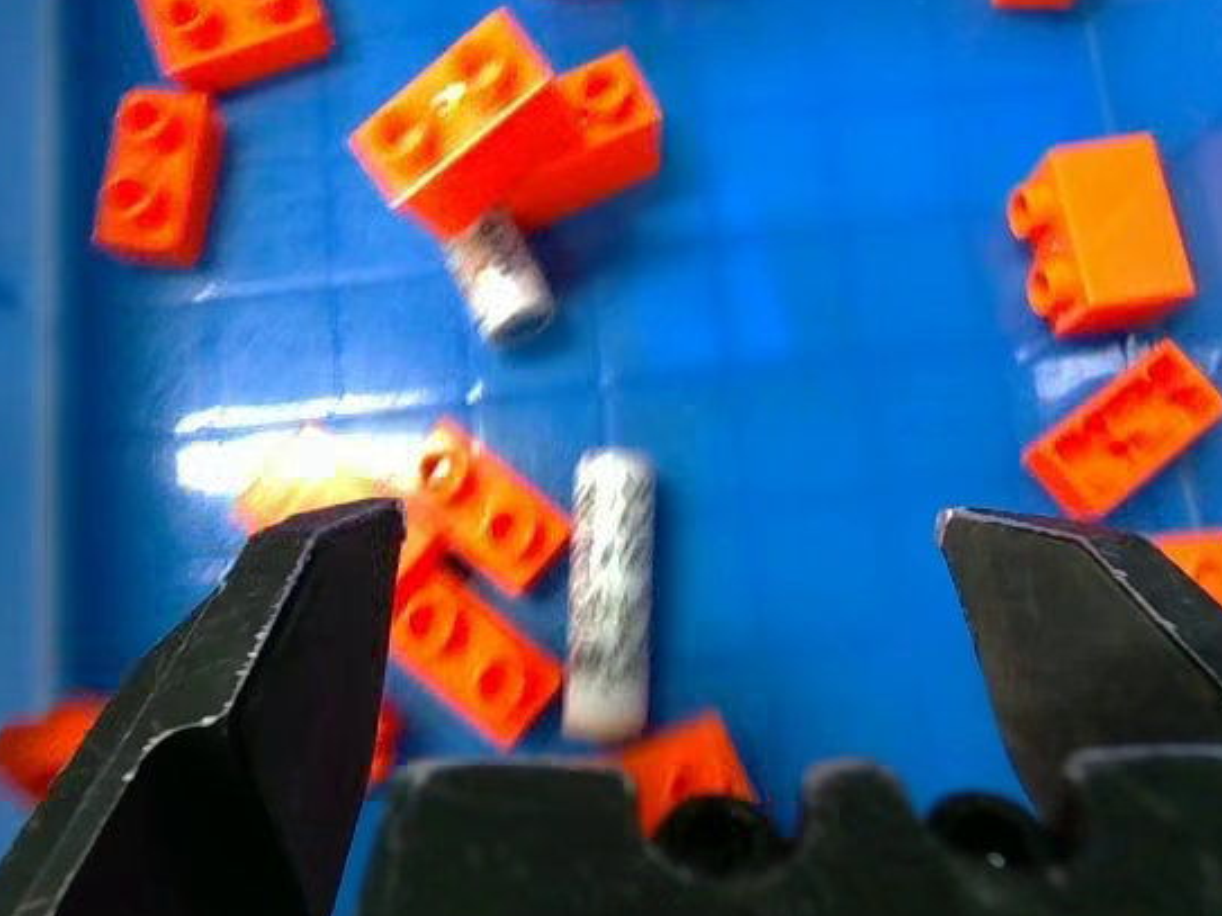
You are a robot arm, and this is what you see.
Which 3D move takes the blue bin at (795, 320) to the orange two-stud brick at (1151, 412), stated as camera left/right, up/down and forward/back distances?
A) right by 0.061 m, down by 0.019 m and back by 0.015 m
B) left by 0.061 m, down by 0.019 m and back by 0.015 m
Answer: A)
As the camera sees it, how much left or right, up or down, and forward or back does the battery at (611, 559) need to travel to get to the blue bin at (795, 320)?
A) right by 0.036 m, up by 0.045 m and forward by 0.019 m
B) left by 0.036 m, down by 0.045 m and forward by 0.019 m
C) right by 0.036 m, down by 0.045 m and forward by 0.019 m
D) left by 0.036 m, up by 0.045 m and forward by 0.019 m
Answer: A)
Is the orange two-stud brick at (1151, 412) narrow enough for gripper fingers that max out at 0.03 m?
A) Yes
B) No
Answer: A)
